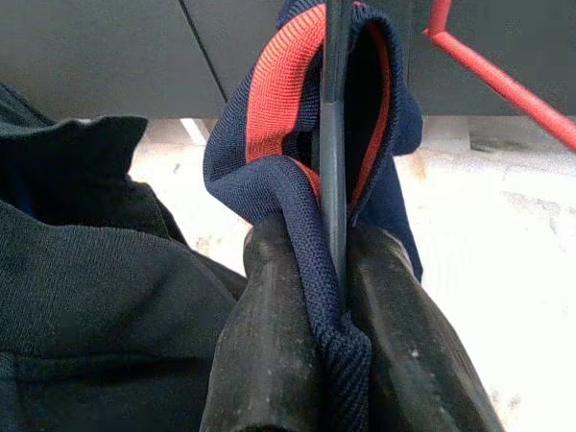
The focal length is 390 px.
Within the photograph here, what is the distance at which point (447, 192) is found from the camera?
89.5cm

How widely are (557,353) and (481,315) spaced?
0.135m

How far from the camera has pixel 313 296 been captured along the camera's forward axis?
6.1cm

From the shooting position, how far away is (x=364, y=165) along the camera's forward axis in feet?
0.292

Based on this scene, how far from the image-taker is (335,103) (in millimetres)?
81

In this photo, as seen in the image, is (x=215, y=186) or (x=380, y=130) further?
(x=215, y=186)

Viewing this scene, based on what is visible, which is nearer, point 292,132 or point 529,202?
point 292,132

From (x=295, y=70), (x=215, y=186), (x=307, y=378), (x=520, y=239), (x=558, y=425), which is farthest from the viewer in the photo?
(x=520, y=239)

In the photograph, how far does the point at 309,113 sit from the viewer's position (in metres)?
0.091

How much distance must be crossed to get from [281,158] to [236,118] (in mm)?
20

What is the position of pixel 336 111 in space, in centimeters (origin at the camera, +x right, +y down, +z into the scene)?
(1.0, -2.2, 8.1)

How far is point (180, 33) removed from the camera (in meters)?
0.692

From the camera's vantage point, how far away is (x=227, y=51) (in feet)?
2.315

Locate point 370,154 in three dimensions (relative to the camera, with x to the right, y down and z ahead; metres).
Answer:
(0.019, -0.014, 0.088)

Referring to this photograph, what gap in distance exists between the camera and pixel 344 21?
68 millimetres

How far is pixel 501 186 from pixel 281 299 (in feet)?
3.114

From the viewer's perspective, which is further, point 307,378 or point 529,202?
point 529,202

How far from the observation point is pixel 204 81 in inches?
30.85

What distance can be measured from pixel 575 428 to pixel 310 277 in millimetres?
801

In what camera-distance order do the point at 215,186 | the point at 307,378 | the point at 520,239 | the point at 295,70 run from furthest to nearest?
the point at 520,239, the point at 215,186, the point at 295,70, the point at 307,378

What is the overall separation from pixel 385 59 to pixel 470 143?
980 millimetres

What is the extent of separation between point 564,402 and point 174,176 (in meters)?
1.028

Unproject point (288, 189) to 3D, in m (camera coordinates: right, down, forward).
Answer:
(0.000, -0.006, 0.082)
